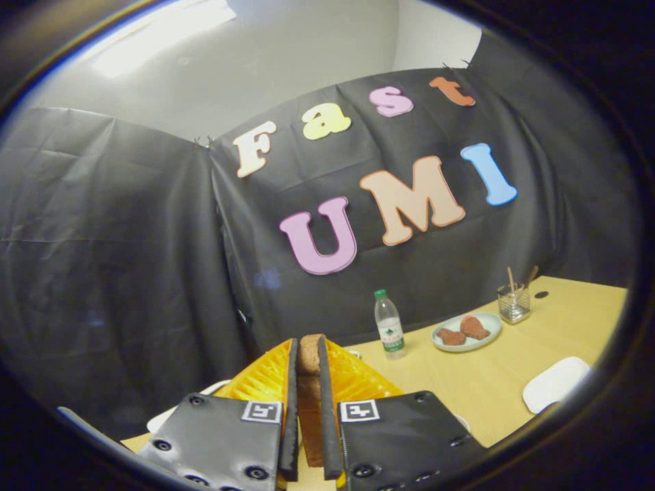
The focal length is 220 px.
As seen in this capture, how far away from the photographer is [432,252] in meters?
0.802

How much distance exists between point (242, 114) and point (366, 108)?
77.9cm

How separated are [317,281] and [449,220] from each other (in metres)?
0.609

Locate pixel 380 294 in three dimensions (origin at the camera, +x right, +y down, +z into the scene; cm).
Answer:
(14.0, 14.7, 56.4)

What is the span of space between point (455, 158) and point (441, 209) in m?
0.284

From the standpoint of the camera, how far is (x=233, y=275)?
964mm

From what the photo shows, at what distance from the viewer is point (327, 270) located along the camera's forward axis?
91.4cm

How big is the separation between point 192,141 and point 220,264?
36.22 inches

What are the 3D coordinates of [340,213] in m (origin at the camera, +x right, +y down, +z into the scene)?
(0.052, -0.149, 0.907)

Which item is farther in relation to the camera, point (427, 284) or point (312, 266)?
point (312, 266)

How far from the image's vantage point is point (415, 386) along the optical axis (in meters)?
0.366

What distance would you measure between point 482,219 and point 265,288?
998 millimetres

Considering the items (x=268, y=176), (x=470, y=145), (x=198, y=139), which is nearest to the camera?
(x=470, y=145)

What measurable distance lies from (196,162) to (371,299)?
1.207m

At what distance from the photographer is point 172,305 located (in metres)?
0.649

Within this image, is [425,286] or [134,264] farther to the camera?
[425,286]

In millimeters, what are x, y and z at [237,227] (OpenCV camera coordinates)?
(-433, -104, 1023)

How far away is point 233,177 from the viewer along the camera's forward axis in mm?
1088

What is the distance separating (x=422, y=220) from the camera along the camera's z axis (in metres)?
0.812

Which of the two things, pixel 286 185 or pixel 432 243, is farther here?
pixel 286 185

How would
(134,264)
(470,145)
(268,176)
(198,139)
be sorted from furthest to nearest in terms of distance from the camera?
1. (198,139)
2. (268,176)
3. (470,145)
4. (134,264)

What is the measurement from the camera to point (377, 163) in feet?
2.842

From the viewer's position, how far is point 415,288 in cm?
81.2
